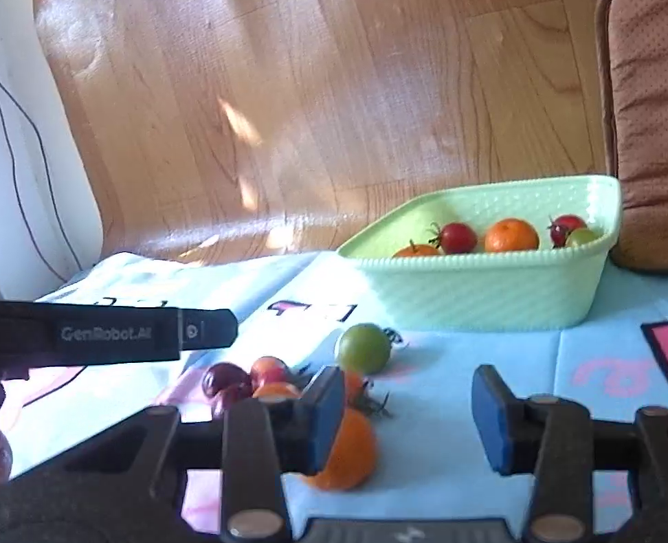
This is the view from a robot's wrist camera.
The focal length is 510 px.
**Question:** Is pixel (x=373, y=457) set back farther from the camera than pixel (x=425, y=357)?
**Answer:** no

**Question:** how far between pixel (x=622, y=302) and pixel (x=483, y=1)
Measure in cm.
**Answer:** around 27.8 centimeters

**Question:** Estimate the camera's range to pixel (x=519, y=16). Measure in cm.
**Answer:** around 37.7 centimeters

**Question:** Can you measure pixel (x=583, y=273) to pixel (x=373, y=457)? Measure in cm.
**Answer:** around 14.1 centimeters

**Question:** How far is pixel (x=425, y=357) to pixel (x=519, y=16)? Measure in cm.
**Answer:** around 30.0 centimeters

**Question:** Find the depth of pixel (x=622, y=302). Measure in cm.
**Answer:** around 26.6 centimeters

